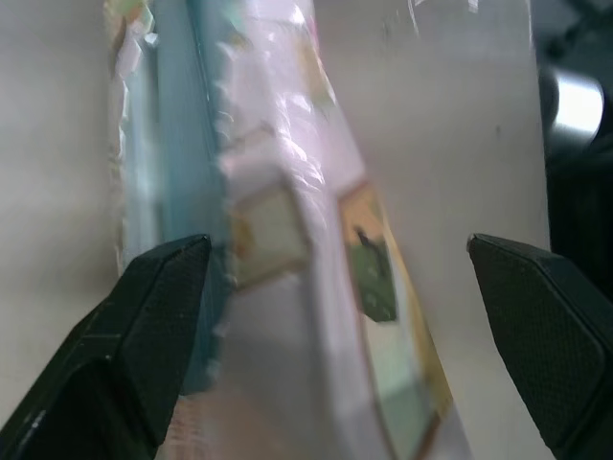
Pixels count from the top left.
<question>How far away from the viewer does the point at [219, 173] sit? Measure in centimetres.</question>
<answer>The point at [219, 173] sits about 9.2 cm away.</answer>
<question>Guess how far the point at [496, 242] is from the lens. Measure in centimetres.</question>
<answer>Depth: 9.0 cm.</answer>
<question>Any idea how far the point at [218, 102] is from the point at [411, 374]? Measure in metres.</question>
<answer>It's about 0.079 m.</answer>
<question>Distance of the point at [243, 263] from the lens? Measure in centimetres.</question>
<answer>Roughly 8.9 cm from the viewpoint.</answer>
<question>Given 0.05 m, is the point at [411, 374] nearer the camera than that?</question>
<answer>No.</answer>
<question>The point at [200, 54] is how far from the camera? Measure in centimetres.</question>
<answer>It's roughly 9.7 cm from the lens.</answer>
